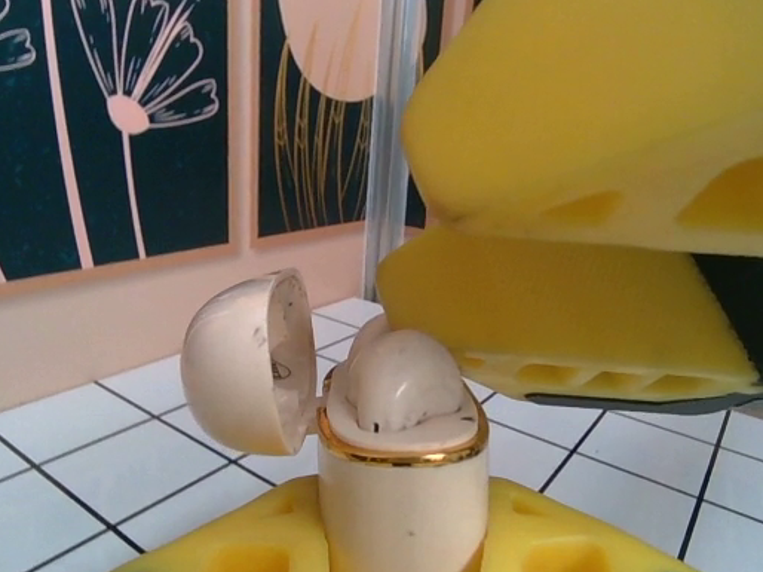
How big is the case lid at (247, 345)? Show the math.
Actual size ≈ 2.3 cm
Edge pixels: (245, 281), (251, 452)
Size in the image = sqrt((251 - 245)^2 + (452 - 281)^2) = 171 px
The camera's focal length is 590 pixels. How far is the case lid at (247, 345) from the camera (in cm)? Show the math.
Distance from the camera = focal length * actual size / size in the image = 590 * 2.3 / 171 = 7.9 cm
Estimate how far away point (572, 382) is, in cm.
10.0
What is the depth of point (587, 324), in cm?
9.3
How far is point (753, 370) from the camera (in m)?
0.095
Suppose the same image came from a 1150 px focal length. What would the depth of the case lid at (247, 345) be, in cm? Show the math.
Distance from the camera = focal length * actual size / size in the image = 1150 * 2.3 / 171 = 15.5 cm
